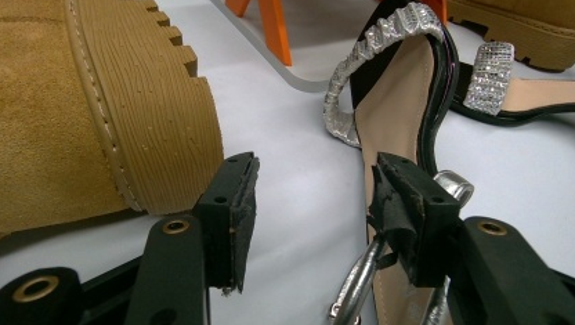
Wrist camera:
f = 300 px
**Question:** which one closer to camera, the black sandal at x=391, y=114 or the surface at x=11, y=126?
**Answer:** The surface at x=11, y=126

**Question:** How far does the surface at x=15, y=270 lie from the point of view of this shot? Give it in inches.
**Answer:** Approx. 5.6 inches

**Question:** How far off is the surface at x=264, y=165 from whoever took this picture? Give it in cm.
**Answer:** Approx. 20.7 centimeters

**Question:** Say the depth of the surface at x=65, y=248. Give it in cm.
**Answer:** Approx. 15.1 centimeters

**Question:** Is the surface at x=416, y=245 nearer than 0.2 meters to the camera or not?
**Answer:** Yes

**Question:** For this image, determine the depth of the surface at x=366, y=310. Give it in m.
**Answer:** Approx. 0.149 meters

